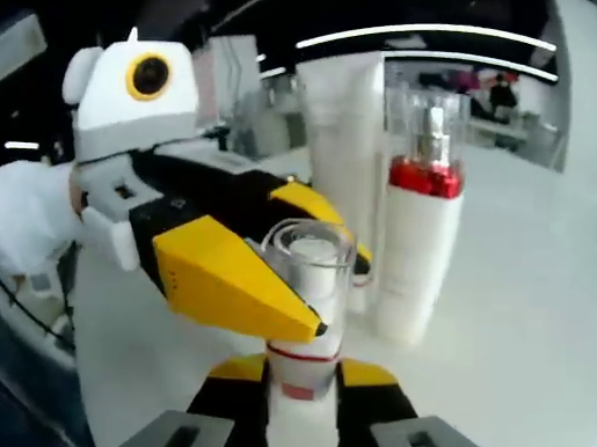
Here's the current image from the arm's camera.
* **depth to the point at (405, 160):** 0.111 metres
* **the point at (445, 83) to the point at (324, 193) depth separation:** 3.087 metres
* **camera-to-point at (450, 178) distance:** 0.094 metres
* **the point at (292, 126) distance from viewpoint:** 3.260 metres
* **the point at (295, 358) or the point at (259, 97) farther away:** The point at (259, 97)
